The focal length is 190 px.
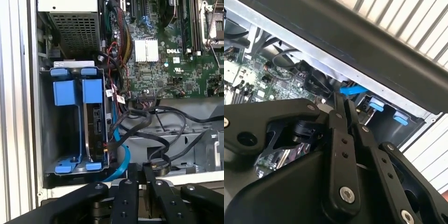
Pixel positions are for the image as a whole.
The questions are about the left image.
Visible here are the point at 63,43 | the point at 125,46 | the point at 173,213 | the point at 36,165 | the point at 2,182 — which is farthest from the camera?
the point at 2,182

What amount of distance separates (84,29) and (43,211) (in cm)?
21.4

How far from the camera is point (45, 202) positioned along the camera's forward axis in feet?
0.601

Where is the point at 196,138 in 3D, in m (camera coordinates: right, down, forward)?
(0.118, 0.037, 0.248)

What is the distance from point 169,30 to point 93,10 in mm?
208

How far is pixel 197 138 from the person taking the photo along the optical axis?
0.248 meters

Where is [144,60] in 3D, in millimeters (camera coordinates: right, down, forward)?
(61, -95, 343)

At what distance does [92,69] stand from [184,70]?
0.737ft

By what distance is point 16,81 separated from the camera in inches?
13.92

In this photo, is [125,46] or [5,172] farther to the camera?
[5,172]

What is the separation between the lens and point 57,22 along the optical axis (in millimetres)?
219

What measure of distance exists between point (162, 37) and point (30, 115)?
292mm

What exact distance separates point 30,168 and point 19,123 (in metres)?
0.085

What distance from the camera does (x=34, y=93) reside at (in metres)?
0.191

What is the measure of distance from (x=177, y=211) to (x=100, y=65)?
250 millimetres

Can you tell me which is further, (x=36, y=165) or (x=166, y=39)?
(x=166, y=39)

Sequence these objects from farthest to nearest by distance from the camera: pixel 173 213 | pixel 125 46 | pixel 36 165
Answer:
pixel 125 46, pixel 36 165, pixel 173 213

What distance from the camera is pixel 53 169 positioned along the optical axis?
0.203 m

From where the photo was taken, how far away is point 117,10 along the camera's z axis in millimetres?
279

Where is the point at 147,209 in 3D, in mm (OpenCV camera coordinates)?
(21, 57, 105)

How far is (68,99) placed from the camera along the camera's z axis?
204 millimetres

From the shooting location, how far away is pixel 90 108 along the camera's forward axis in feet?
0.689

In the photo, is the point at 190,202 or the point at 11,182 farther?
the point at 11,182
